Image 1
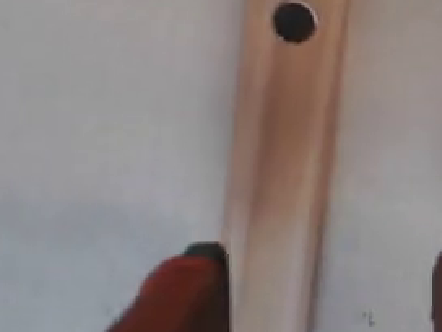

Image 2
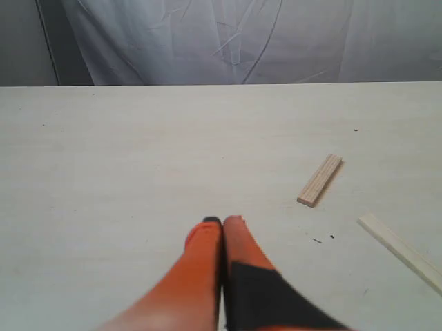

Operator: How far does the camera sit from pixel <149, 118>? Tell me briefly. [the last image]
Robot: Pixel <149, 118> has a depth from the camera of 558 mm.
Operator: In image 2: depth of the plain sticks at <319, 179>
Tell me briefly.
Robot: The plain sticks at <319, 179> lies at roughly 420 mm from the camera.
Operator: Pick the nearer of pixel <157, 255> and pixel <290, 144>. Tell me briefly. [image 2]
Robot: Out of pixel <157, 255> and pixel <290, 144>, closest to the camera is pixel <157, 255>.
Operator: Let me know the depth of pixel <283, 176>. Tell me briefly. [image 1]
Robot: Pixel <283, 176> has a depth from the camera of 148 mm.
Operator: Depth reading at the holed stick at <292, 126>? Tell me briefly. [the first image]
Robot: In camera coordinates, the holed stick at <292, 126> has a depth of 146 mm.
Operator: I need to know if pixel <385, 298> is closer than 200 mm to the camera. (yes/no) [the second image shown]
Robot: No.
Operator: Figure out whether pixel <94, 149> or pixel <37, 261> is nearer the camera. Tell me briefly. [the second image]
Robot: Pixel <37, 261> and pixel <94, 149> differ in depth, and the closer of them is pixel <37, 261>.
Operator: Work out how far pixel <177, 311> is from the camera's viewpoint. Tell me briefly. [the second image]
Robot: The camera is separated from pixel <177, 311> by 64 mm.
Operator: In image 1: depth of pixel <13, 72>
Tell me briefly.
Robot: The z-distance from the camera to pixel <13, 72> is 151 mm.
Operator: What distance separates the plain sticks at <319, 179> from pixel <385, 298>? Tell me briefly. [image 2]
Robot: Pixel <385, 298> lies at a distance from the plain sticks at <319, 179> of about 155 mm.
